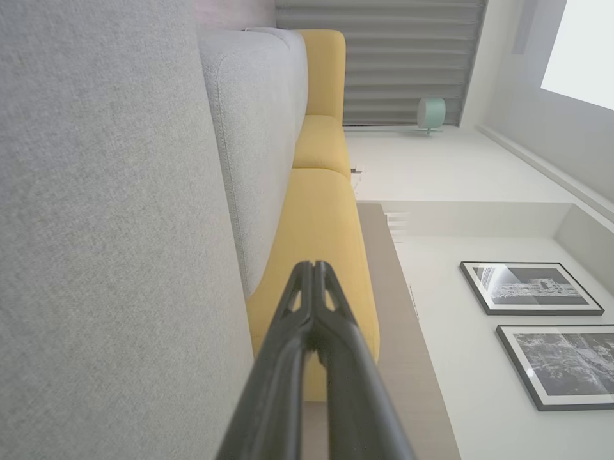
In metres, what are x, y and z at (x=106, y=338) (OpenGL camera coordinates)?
(-0.117, -0.063, -0.178)

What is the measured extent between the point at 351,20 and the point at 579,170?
2.485 meters

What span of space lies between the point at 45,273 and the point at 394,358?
1.105 metres

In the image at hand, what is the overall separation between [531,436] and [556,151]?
238.3 cm

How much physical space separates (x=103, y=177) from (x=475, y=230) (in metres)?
2.375

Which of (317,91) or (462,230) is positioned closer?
(462,230)

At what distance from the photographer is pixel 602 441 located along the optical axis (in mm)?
1061

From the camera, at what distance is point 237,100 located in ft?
1.851

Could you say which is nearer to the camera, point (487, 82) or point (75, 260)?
point (75, 260)

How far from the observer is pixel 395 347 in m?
1.103

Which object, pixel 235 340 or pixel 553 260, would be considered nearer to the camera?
pixel 235 340

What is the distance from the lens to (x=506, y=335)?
148.0 cm

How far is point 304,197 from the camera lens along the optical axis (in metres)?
1.388

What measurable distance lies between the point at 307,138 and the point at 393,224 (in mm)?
823

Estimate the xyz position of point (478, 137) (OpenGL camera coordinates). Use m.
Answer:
(1.858, 1.004, -3.375)

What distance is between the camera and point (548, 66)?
8.576ft

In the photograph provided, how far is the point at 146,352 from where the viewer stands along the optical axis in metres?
0.215

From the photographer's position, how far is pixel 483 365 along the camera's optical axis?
1.349m

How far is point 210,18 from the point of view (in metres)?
1.364

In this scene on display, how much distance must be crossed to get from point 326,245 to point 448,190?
4.888 ft

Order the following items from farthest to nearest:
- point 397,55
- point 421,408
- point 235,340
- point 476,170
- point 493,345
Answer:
1. point 397,55
2. point 476,170
3. point 493,345
4. point 421,408
5. point 235,340

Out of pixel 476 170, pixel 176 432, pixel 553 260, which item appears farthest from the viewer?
pixel 476 170

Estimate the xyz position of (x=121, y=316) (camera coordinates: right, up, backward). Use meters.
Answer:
(-0.116, -0.054, -0.191)
